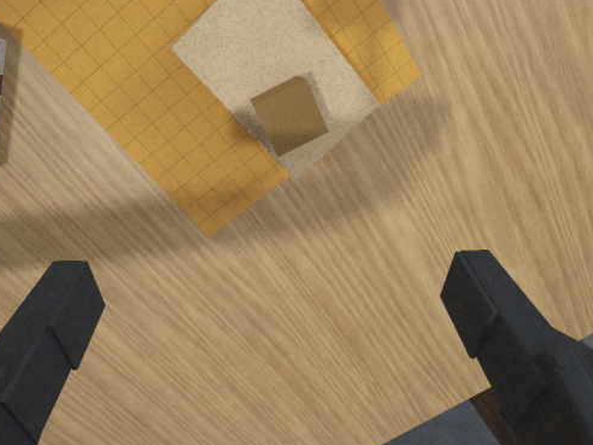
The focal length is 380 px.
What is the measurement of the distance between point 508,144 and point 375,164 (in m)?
0.145

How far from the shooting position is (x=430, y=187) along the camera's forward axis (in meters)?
0.416

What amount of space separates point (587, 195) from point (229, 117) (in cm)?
41.8

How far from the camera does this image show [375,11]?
33.1 cm

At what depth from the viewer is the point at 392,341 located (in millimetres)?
500

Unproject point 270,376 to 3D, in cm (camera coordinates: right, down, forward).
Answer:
(-3.4, 19.5, 49.2)

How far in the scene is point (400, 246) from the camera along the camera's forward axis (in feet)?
1.449

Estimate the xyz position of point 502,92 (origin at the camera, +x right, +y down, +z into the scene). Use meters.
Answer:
(0.206, -0.132, 0.384)

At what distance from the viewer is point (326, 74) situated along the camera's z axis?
0.967 ft

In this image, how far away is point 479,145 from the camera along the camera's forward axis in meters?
0.404

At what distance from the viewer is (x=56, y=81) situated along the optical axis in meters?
0.311

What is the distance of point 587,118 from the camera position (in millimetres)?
412
